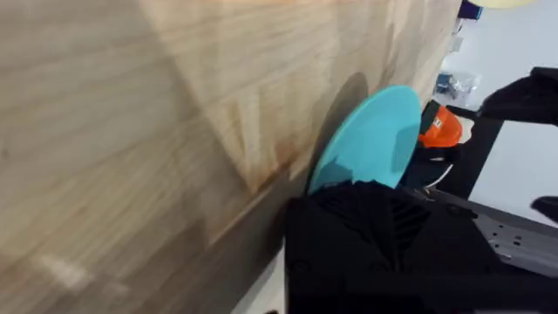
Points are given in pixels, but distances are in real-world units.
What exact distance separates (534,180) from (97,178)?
188.2cm

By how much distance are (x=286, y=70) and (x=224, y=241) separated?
66 mm

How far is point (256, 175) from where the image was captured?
12.2cm

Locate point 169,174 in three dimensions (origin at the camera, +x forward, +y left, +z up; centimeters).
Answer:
(7.9, 2.7, -0.4)

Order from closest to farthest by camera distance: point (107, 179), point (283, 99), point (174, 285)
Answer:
1. point (107, 179)
2. point (174, 285)
3. point (283, 99)

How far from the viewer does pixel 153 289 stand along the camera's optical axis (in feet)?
0.288

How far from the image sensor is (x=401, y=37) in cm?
29.0

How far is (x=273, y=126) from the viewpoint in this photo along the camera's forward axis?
0.120 metres

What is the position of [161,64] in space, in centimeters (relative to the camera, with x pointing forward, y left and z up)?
(6.6, 2.4, 2.0)

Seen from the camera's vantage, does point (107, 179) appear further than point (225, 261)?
No

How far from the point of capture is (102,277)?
7.1 centimetres

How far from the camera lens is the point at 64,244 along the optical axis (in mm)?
60

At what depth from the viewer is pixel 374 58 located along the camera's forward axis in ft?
0.737

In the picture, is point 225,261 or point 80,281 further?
point 225,261

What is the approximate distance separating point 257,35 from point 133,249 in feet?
0.220

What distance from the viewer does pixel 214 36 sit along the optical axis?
77 mm

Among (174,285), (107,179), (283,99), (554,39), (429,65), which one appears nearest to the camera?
(107,179)

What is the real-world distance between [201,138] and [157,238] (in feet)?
0.094

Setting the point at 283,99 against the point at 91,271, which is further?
the point at 283,99

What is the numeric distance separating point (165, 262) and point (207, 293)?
0.115 feet

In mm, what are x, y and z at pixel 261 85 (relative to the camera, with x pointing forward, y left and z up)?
(104, 5, 25)

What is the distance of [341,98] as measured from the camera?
173 millimetres
